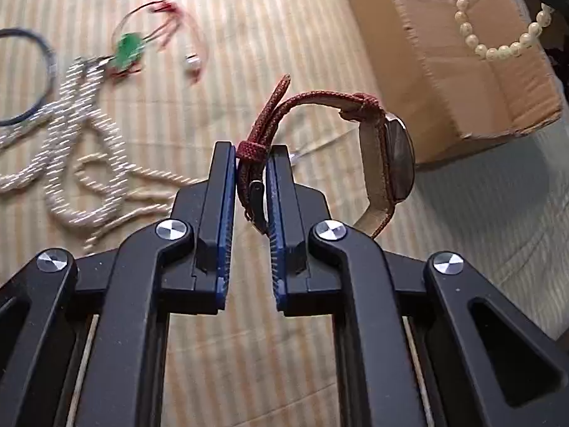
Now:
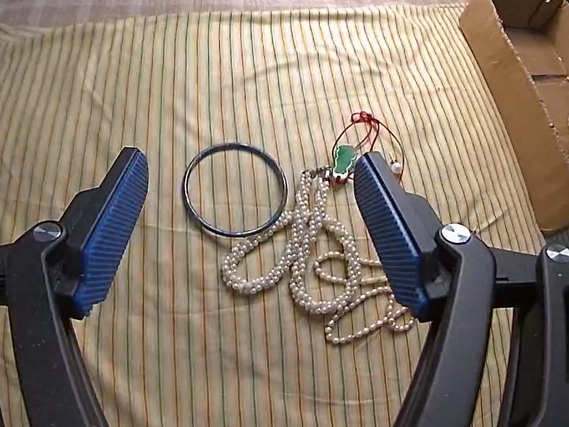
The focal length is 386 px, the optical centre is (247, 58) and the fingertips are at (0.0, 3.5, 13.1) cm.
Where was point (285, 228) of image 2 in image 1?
[48, 120]
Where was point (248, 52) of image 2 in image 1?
out of view
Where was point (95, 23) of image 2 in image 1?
out of view
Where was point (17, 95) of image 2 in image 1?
out of view
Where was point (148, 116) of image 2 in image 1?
out of view
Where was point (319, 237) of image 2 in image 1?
[84, 134]
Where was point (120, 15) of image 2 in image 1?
out of view
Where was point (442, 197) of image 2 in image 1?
[253, 104]
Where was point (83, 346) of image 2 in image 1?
out of view
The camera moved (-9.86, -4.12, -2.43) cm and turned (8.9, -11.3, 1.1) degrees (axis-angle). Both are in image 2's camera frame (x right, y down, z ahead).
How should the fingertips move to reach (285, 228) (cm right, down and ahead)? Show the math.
Same point in image 1: (48, 120)
Lens distortion: too large to triangulate
Depth ≈ 23.8 cm
Right of the camera ≈ 2.5 cm
Down from the camera ≈ 11.3 cm
Offset = (right, down, depth) - fingertips = (2.5, 11.3, 23.8) - (0.0, 3.5, 13.1) = (2.5, 7.8, 10.7) cm
If I closed now, would that point be between the fingertips? no
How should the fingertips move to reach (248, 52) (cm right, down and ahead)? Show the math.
Same point in image 1: out of view, so can't triangulate
Depth ≈ 32.7 cm
Right of the camera = (x - centre x) * depth / focal length = (248 - 247) * 32.7 / 386 = 0.1 cm
Down from the camera = (y - centre y) * depth / focal length = (52 - 58) * 32.7 / 386 = -0.5 cm
Offset = (right, down, depth) - fingertips = (0.1, -0.5, 32.7) - (0.0, 3.5, 13.1) = (0.1, -4.0, 19.6) cm
If I closed now, would that point be between the fingertips? no
